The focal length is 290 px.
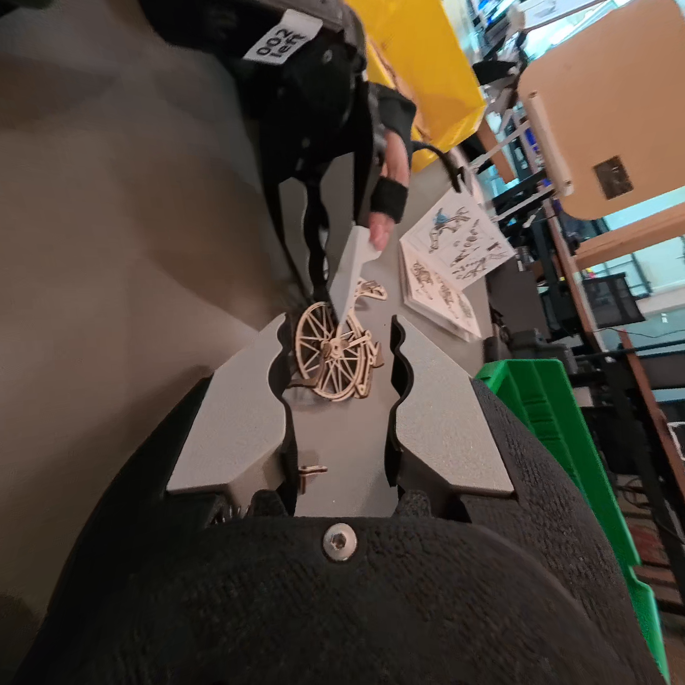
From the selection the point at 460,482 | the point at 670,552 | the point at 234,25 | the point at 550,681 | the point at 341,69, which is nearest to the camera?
the point at 550,681

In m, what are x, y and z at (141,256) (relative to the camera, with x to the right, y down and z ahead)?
(-0.101, -0.043, 0.144)

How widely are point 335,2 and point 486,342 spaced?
16.92 inches

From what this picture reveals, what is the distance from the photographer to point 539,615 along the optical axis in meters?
0.042

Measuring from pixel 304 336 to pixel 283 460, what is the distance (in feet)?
0.366

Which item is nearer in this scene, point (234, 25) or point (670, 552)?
point (234, 25)

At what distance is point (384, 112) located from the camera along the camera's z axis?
179 millimetres

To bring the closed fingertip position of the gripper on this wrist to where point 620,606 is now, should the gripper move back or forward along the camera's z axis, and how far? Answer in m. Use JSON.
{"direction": "back", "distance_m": 0.107}

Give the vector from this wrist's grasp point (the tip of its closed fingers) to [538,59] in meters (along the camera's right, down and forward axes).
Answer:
(0.382, -0.535, 0.405)

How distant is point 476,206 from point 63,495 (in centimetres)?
40.6

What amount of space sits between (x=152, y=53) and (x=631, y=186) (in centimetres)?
72.0

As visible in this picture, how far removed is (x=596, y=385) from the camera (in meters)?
3.389

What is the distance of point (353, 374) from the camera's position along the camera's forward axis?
0.210 metres

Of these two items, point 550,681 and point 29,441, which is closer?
point 550,681

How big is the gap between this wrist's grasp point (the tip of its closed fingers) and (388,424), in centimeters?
12.8

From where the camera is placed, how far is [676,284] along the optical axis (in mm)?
4460

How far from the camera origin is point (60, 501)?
0.339ft

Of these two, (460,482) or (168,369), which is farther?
(168,369)

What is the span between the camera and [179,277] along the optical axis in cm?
15.5

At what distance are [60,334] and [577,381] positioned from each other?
2260 millimetres

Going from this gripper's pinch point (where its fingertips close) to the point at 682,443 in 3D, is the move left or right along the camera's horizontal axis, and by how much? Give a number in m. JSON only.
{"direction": "right", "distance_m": 2.151}

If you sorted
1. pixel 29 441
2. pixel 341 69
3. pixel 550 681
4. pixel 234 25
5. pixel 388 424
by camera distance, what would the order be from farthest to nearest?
pixel 388 424, pixel 341 69, pixel 234 25, pixel 29 441, pixel 550 681

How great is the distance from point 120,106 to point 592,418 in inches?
102.78

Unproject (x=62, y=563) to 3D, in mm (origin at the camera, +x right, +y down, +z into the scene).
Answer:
(-97, 77, 100)

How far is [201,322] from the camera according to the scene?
0.512ft

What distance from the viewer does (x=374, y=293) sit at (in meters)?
0.243

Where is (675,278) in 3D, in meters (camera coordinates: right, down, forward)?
(5.410, -1.036, 4.674)
